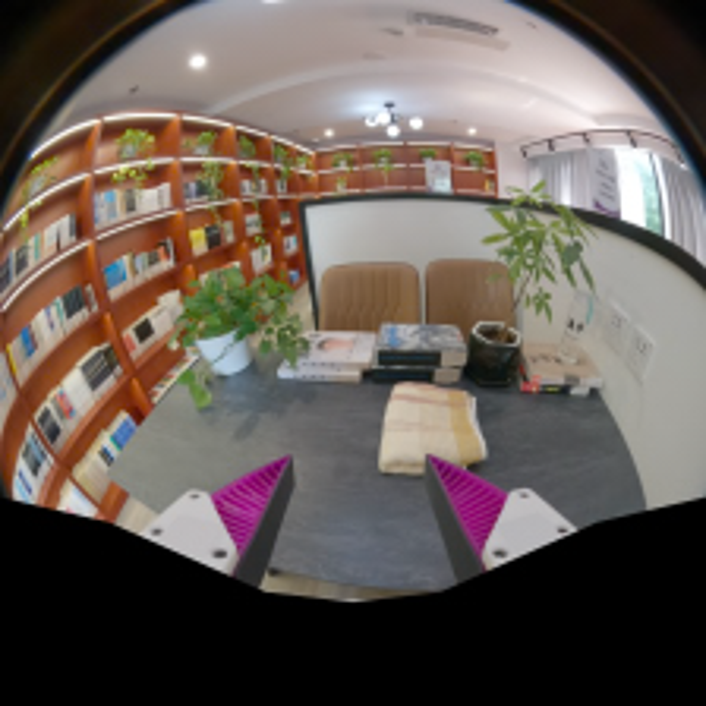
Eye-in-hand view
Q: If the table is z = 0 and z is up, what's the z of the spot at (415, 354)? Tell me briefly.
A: It's 7.5 cm up.
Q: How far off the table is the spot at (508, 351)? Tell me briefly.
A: It's 9.7 cm up.
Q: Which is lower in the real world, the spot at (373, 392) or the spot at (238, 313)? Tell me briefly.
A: It's the spot at (373, 392).
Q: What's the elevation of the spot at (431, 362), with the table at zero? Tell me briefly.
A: It's 5.4 cm up.
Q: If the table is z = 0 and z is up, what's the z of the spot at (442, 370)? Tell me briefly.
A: Its height is 3.3 cm.
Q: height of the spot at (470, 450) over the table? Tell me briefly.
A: Its height is 5.2 cm.
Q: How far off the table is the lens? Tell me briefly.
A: It's 40.1 cm up.
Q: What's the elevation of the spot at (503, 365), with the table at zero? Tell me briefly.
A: It's 6.1 cm up.
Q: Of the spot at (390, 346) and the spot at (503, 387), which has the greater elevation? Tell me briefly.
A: It's the spot at (390, 346).
